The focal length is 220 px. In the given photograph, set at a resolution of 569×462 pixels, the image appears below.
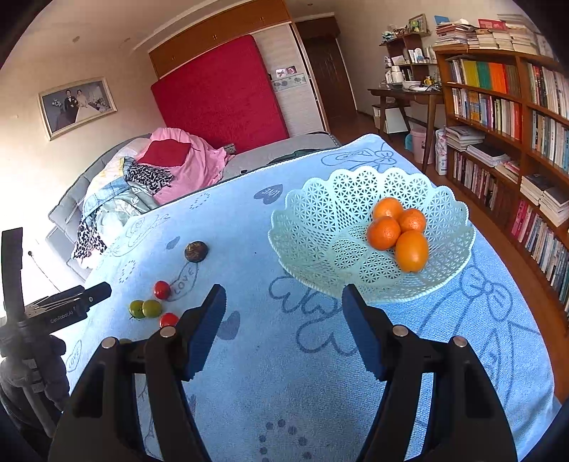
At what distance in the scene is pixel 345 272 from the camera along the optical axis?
223 mm

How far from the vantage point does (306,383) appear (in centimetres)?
15.2

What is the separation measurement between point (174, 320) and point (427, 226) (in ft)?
1.085

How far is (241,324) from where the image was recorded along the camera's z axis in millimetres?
223

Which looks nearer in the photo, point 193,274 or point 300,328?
point 300,328

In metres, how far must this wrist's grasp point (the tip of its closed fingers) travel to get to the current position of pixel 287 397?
0.105

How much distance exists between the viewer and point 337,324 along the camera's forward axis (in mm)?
185

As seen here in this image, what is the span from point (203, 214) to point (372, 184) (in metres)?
0.350

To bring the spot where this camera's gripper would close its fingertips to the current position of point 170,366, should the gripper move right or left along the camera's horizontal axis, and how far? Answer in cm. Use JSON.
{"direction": "left", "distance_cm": 3.8}

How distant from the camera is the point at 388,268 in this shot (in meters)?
0.209

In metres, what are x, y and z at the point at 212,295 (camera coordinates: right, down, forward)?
(-0.036, 0.032, 0.105)

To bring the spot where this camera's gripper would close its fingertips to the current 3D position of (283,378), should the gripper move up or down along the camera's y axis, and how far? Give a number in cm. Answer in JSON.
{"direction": "down", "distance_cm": 9.2}

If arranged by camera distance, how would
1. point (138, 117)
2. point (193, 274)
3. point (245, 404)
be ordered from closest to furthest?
1. point (245, 404)
2. point (193, 274)
3. point (138, 117)

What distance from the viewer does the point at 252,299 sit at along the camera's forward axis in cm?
24.7

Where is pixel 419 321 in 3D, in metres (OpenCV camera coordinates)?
(0.122, 0.078, 0.154)

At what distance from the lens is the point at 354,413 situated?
4.61 inches

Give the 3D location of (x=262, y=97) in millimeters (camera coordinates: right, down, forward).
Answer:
(-266, -1872, 2597)

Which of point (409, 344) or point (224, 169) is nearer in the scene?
point (409, 344)

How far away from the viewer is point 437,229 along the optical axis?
0.673 feet

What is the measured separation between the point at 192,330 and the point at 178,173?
1609 millimetres

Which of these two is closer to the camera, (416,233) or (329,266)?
(416,233)

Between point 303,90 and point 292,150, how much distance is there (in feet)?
5.969

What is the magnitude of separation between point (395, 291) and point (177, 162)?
187.7cm

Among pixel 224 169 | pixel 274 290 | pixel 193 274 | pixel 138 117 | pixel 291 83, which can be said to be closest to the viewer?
pixel 274 290

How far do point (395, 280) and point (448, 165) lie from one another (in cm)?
188.2

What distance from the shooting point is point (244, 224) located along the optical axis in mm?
373

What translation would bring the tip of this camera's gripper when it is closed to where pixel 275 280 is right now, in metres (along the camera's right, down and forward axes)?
(-0.009, 0.020, 0.128)
